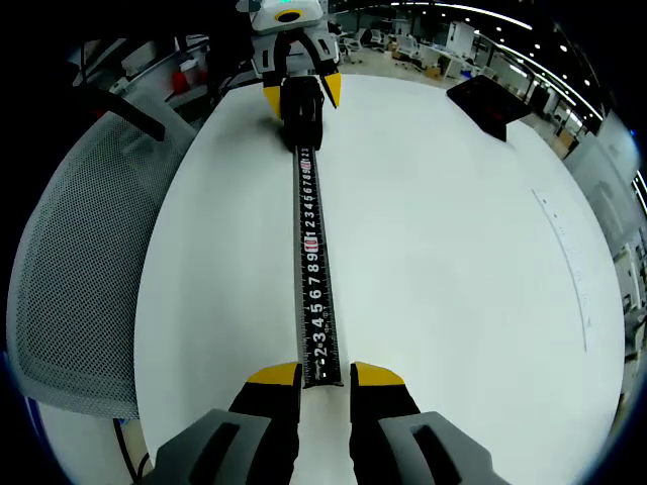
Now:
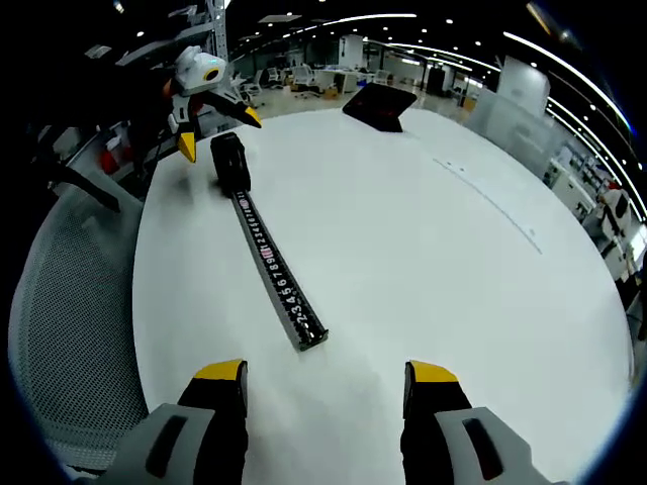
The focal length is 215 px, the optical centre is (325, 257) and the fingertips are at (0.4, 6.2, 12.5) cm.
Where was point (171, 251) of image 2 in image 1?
[210, 195]
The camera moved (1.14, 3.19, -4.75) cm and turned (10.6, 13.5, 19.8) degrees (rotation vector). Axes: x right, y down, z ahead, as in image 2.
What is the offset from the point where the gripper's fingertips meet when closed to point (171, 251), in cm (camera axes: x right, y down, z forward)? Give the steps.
Same point in image 1: (210, 195)
Lens distortion: too large to triangulate
Estimated depth ≈ 22.2 cm
Right of the camera ≈ -19.6 cm
Down from the camera ≈ -0.8 cm
From the fingertips = (right, down, depth) - fingertips = (-19.6, -0.8, 22.2) - (0.4, 6.2, 12.5) = (-20.0, -7.0, 9.7) cm
Between the fingers? no
